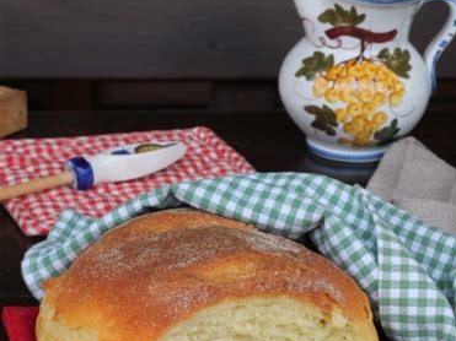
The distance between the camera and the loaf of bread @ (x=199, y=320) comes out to 4 feet.
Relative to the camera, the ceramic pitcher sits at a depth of 5 feet.
